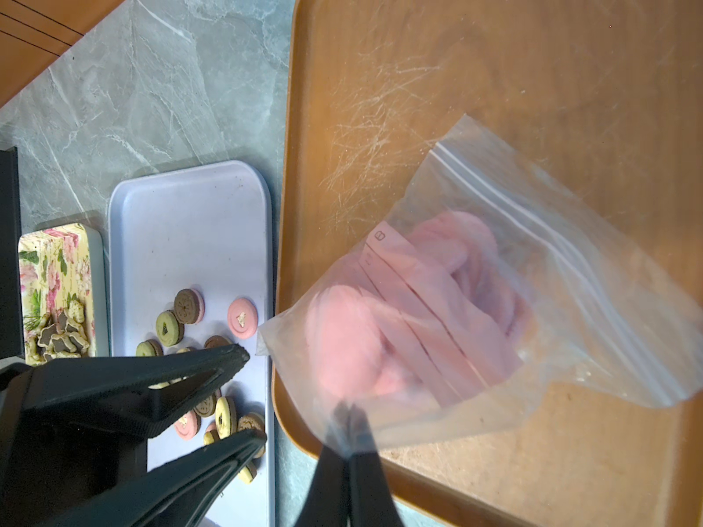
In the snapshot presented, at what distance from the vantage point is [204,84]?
0.851ft

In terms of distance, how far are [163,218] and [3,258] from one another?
0.389 meters

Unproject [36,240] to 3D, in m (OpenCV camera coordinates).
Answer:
(-0.456, -0.031, 0.421)

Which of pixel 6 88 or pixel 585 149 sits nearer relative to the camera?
pixel 585 149

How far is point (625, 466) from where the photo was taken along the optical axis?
13.8 cm

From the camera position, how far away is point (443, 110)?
0.165 meters

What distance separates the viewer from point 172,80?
27.9 centimetres

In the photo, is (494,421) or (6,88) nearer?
(494,421)

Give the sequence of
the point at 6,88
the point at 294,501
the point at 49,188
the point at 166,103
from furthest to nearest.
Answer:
the point at 6,88 → the point at 49,188 → the point at 166,103 → the point at 294,501

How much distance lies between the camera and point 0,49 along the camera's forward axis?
0.401 metres

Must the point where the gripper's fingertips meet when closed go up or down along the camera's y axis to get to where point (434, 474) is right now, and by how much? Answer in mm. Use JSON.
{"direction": "down", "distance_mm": 69}

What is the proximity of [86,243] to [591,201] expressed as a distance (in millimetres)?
495

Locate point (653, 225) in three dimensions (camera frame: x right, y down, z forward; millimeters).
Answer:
(131, -15, 128)

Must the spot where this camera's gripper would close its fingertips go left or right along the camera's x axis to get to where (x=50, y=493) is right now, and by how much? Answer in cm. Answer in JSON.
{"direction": "left", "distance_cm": 11.7}

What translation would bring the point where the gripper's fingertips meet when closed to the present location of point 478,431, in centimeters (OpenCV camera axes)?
(6.9, 3.7, 6.7)

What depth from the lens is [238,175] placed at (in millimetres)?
241

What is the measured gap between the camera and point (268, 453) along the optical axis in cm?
23.0

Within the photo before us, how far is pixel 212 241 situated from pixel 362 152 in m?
0.155

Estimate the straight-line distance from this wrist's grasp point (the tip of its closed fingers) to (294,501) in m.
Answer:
0.191

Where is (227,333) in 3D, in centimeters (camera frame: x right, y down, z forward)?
(-10.7, 5.6, 25.5)

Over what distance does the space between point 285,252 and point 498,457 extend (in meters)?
0.175

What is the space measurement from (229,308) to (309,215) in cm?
10.6

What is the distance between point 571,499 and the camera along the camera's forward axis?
0.148 meters

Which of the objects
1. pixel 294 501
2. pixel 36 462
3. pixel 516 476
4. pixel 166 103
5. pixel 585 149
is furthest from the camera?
pixel 166 103

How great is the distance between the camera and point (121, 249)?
324 mm

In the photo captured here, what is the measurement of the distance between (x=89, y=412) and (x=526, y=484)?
0.709 ft

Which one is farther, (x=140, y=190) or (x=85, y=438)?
(x=140, y=190)
